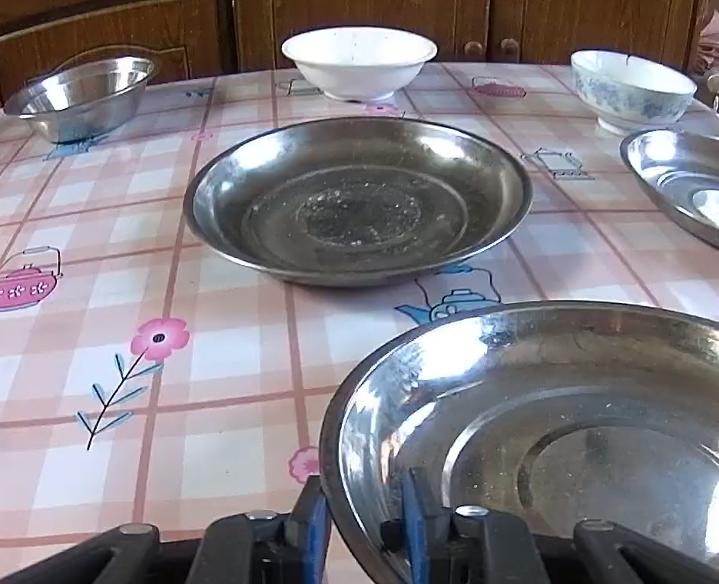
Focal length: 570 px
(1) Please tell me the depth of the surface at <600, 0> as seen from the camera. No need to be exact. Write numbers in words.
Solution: Seventy-seven centimetres
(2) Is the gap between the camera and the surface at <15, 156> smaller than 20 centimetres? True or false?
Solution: False
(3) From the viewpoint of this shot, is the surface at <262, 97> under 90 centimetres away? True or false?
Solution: True
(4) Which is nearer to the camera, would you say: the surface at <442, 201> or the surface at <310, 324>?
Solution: The surface at <310, 324>
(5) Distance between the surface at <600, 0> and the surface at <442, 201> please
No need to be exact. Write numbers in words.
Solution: Sixty-six centimetres
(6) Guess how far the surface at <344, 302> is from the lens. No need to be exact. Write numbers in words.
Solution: Thirty centimetres
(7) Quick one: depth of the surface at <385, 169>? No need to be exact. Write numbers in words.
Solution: Forty-two centimetres
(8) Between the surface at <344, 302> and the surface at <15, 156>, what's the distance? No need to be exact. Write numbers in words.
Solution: Forty-two centimetres
